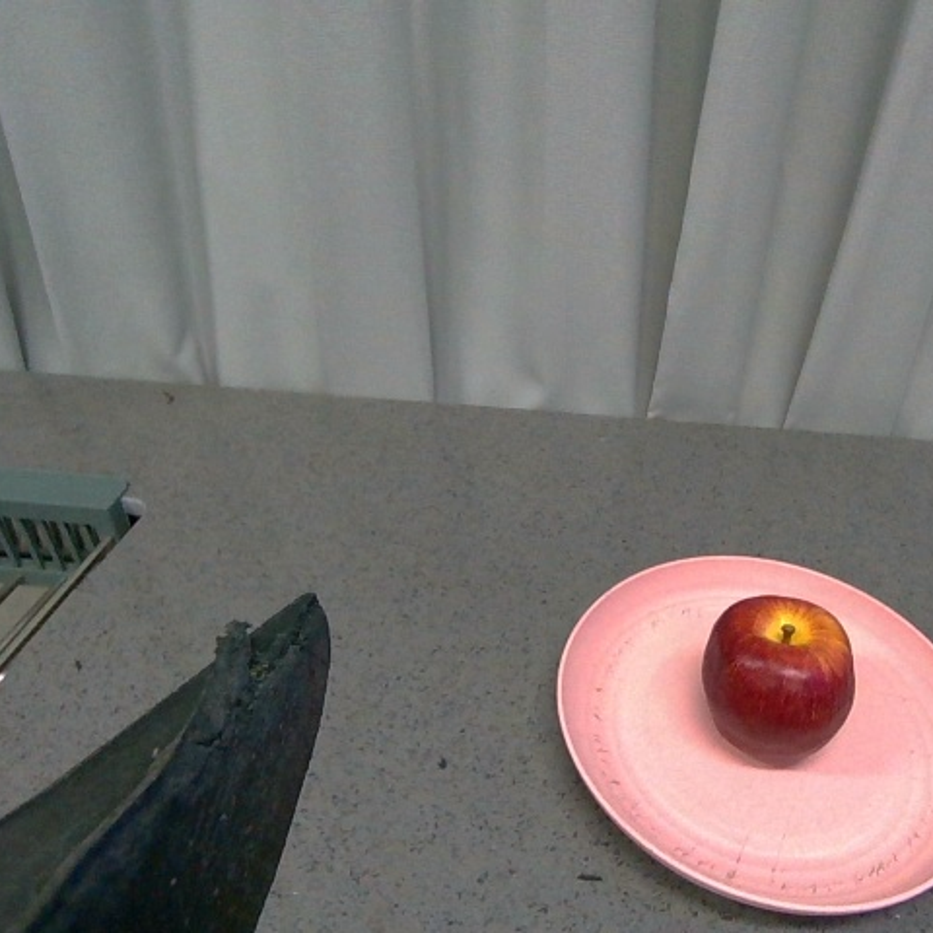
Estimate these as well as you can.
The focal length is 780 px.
<question>Left/right offset of the plate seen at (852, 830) with respect to the end effector in cm? Positive means right.</question>
<answer>12.7</answer>
<question>How far forward along the gripper's pointing direction does the plate sit relative to the gripper's fingertips in cm?</question>
<answer>16.2</answer>
<question>how far to strafe and how far to raise or lower to aim at the apple
(in cm) Use signs: + is right and down.</question>
<answer>(9.0, 19.7)</answer>
<question>Estimate how much forward motion is left before the fingertips draw level with the apple. (in cm)</question>
<answer>20.3</answer>
